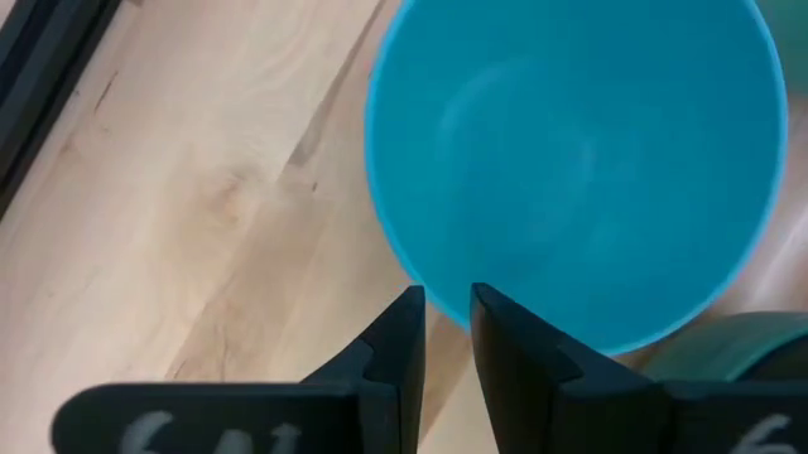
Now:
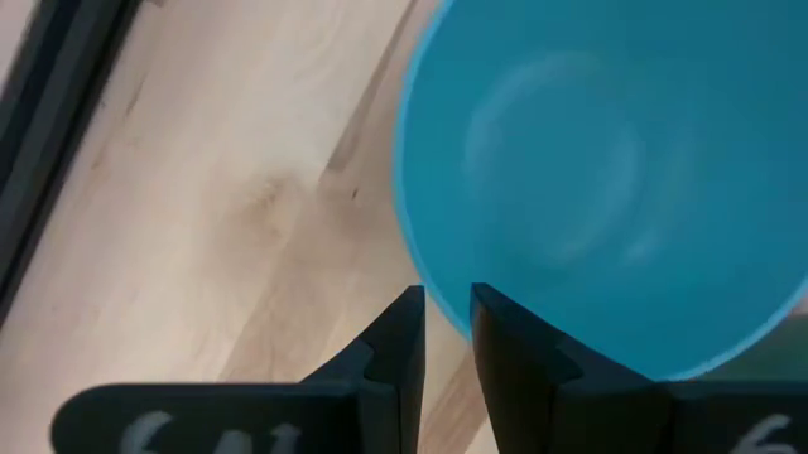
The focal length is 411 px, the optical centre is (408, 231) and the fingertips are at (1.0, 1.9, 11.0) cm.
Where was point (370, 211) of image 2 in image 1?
[329, 202]
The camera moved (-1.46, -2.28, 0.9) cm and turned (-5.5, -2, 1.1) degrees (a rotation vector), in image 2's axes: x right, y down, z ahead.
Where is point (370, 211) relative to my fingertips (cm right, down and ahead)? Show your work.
Match in image 1: (329, 202)
Lens distortion: small
Corrected for the turn = (329, 202) rotated by (5.5, 2, -1.1) degrees = (342, 164)
Parallax in y = 164 - 211 = -47 px
Pixels from centre = 164 - 231 = -67 px
Depth = (focal length * move down - pixels from centre * move ahead) / parallax = (411 * (-2.28) - (-67) * 0.9) / (-47) = (-937.08 - (-60.3)) / (-47) = -876.78 / (-47) = 18.7 cm
Right of the camera = (x - centre x) * depth / focal length = (370 - 408) * 18.7 / 411 = -1.7 cm
Down from the camera = (y - centre y) * depth / focal length = (211 - 231) * 18.7 / 411 = -0.9 cm
Offset = (right, down, depth) - fingertips = (-1.7, -0.9, 18.7) - (1.0, 1.9, 11.0) = (-2.7, -2.8, 7.7) cm
Between the fingers? no
